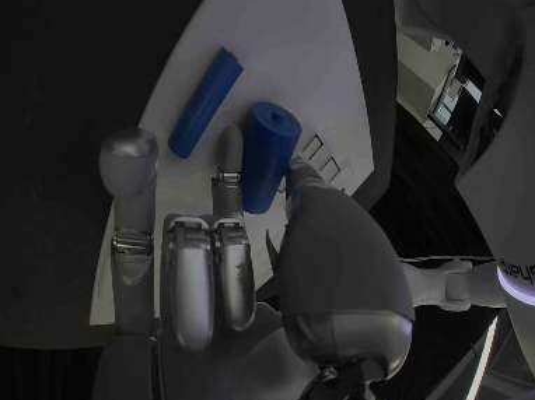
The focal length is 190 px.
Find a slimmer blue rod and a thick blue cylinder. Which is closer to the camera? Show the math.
Slimmer blue rod: pixel (207, 104), depth: about 8.8 cm
Thick blue cylinder: pixel (262, 155), depth: about 10.9 cm
Comparison: 8.8 < 10.9
Answer: slimmer blue rod
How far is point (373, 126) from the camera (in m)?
0.225
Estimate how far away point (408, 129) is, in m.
1.021
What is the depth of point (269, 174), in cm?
11.5
